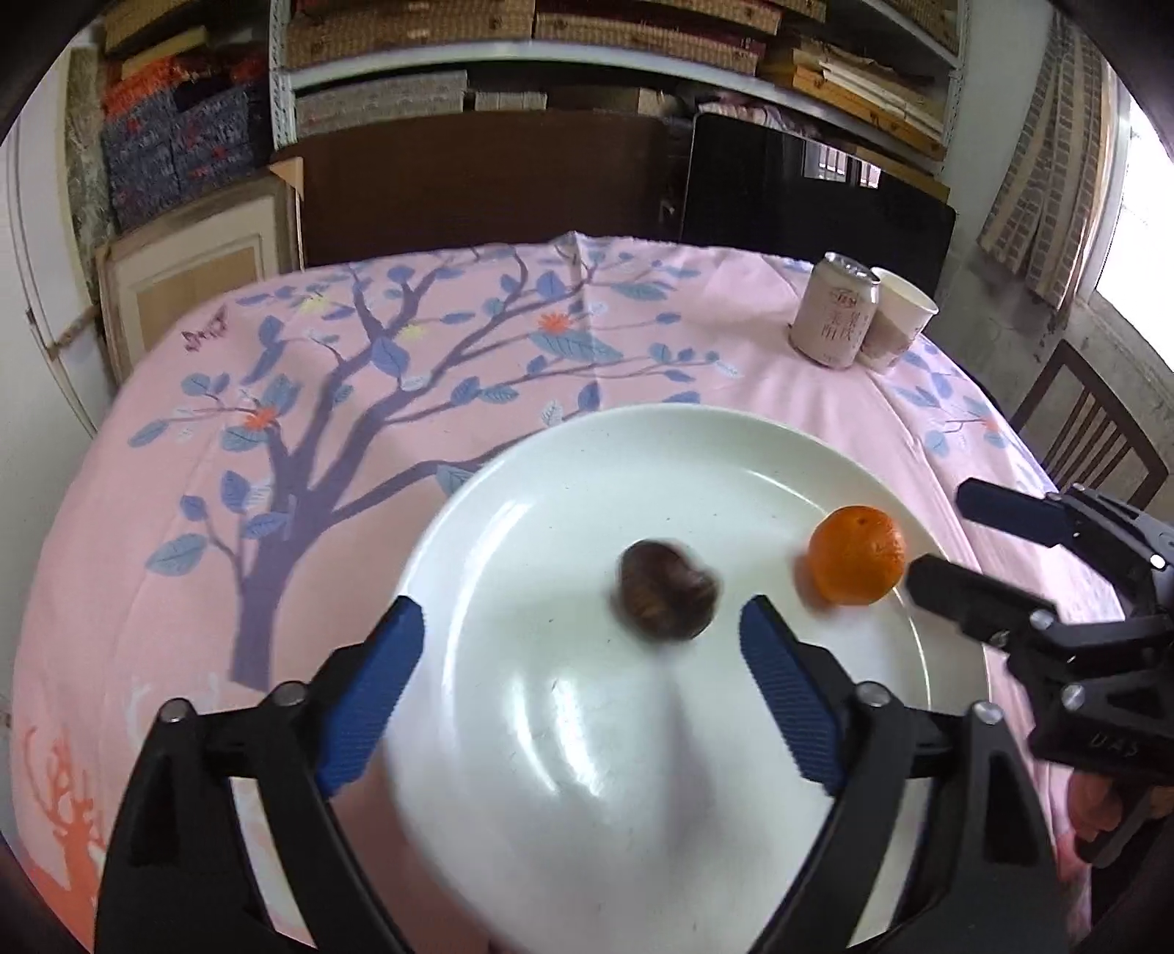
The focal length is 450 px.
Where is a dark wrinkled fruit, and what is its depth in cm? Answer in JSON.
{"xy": [666, 601], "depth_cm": 15.7}
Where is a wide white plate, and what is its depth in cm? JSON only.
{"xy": [557, 807], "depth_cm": 12.3}
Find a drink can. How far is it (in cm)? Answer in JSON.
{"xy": [835, 309], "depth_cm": 30.5}
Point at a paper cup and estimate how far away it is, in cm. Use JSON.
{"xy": [899, 316], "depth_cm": 30.0}
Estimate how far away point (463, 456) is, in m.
0.233
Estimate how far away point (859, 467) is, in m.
0.206
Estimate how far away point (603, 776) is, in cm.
13.3
